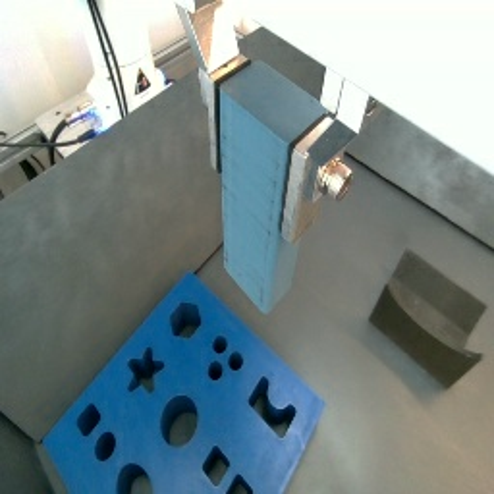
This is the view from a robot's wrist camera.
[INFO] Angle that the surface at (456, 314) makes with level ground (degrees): 40
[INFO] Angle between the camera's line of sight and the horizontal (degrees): 51
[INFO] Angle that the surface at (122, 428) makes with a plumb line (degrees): 89
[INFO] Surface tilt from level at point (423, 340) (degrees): 88
